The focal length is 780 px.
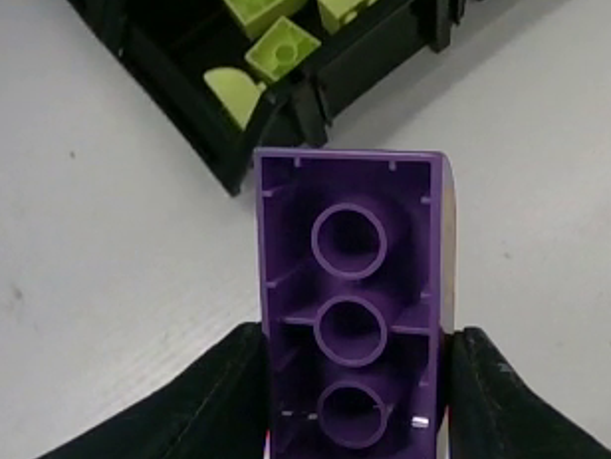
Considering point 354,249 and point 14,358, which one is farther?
point 14,358

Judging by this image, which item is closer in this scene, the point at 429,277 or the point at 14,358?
the point at 429,277

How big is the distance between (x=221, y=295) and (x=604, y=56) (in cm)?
24.8

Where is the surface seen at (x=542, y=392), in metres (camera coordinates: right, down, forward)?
(0.118, 0.081, 0.372)

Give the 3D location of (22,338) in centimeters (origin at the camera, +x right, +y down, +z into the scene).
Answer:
(-14.9, 5.8, 42.5)

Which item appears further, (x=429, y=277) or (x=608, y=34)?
(x=608, y=34)

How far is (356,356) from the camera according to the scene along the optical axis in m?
0.13

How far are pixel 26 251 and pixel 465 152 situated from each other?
24.6 centimetres

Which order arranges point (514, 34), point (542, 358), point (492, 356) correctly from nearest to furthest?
point (492, 356)
point (542, 358)
point (514, 34)

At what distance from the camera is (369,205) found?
0.13 m

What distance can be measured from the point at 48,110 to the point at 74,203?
0.06 metres

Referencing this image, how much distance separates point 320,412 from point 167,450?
5.0 centimetres

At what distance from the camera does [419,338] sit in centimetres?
13.4

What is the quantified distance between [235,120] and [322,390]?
28.5cm

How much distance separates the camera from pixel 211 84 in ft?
1.36

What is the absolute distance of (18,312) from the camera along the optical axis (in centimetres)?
43.0

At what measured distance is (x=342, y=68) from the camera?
387mm

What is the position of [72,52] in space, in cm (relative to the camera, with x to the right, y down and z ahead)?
(-13.6, -10.4, 47.5)

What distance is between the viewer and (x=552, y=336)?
1.246ft

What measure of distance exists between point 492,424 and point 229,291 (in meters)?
0.33

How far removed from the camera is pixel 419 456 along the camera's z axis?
0.14 metres

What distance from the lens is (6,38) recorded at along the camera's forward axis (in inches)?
19.11

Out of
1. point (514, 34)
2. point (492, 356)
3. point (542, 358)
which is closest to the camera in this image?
point (492, 356)
